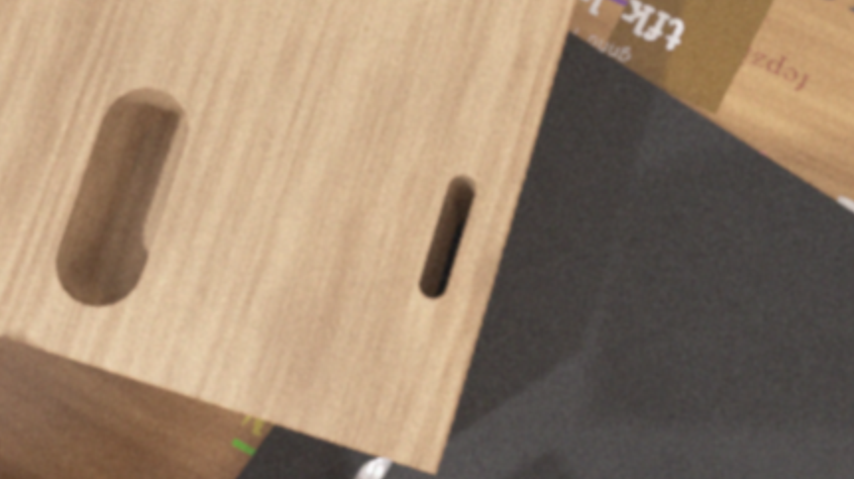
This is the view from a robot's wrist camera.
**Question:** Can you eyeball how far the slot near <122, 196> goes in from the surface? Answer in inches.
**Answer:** 0.6 inches.

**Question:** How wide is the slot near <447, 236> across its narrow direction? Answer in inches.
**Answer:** 0.2 inches.

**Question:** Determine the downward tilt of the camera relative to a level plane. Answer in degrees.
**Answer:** 80°.

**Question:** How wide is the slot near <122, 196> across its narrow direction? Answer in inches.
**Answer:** 0.7 inches.

